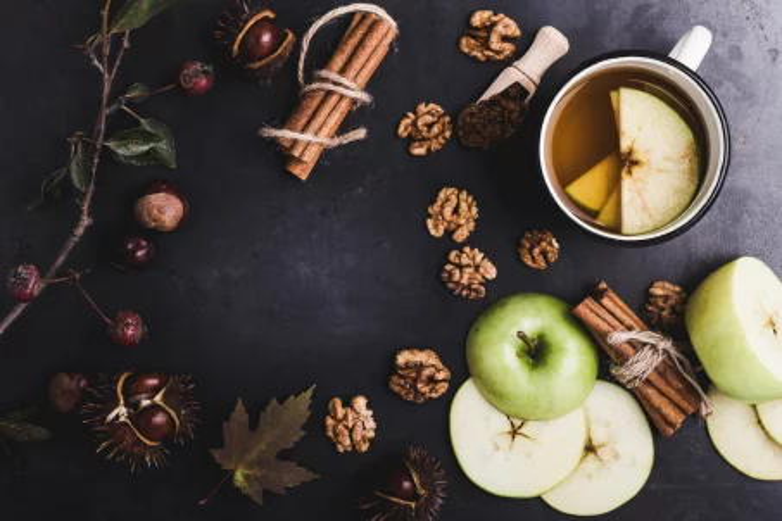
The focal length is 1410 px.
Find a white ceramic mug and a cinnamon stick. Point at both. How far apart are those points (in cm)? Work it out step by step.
White ceramic mug: pixel (696, 100), depth ≈ 69.5 cm
Cinnamon stick: pixel (339, 111), depth ≈ 73.2 cm
Gap in the image plane ≈ 17.8 cm
Depth gap = 73.2 − 69.5 = 3.7 cm
Distance = √(gap in the image plane² + depth gap²) = √(17.8² + 3.7²) = 18.2 cm
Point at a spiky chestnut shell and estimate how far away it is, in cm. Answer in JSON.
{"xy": [140, 416], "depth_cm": 69.7}
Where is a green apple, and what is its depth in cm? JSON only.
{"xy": [532, 357], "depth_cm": 72.7}
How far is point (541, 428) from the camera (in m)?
0.74
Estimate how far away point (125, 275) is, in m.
0.74
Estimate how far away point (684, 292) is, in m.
0.75
